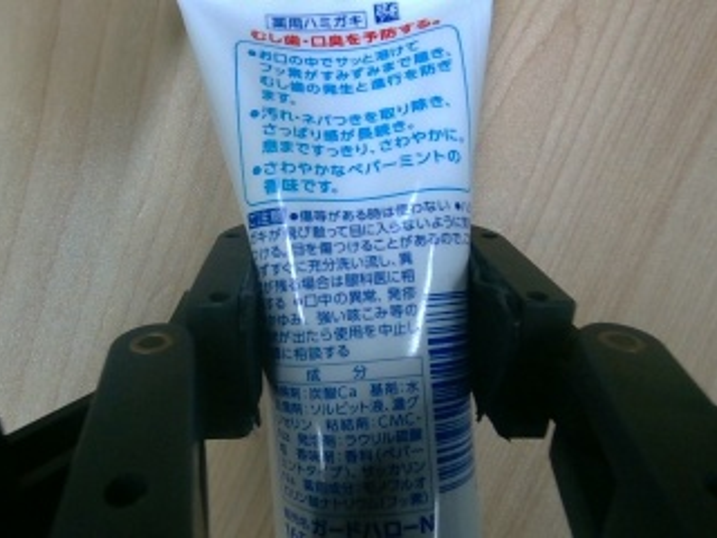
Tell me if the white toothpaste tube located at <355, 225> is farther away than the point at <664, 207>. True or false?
False
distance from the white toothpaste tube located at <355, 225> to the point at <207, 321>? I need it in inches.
~1.1 in
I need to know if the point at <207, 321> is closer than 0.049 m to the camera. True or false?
False
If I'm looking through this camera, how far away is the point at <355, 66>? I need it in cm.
~8.3 cm
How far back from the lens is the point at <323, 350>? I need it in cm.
~8.3 cm
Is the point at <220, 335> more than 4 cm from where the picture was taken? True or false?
True
